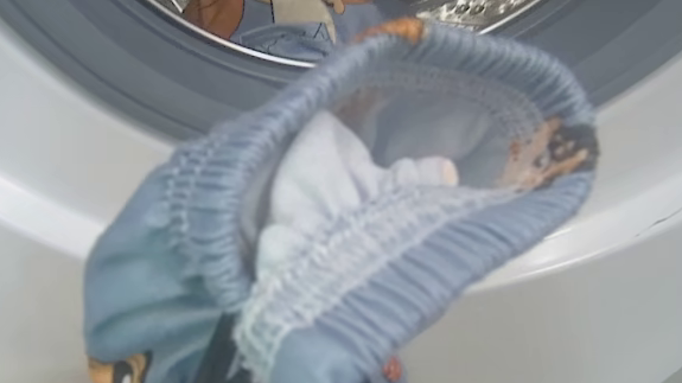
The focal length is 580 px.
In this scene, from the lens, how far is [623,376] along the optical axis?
0.429 m

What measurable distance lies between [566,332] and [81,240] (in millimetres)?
291

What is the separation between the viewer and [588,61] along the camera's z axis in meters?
0.257

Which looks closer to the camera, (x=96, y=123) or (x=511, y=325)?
(x=96, y=123)

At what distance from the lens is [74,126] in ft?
0.825

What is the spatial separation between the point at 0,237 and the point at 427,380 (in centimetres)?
28.4

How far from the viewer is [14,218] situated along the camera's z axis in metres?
0.264

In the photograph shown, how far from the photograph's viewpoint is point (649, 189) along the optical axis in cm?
30.1

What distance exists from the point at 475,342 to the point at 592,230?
10.7cm

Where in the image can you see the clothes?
[367, 177]

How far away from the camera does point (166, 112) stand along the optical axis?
0.835ft

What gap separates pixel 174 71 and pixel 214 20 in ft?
0.426

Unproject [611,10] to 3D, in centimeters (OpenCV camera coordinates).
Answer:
(11.5, -7.8, 26.0)

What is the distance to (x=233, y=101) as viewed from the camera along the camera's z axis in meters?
0.264

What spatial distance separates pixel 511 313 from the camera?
354 mm

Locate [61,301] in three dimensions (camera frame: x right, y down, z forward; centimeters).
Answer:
(-15.4, 6.1, 30.8)
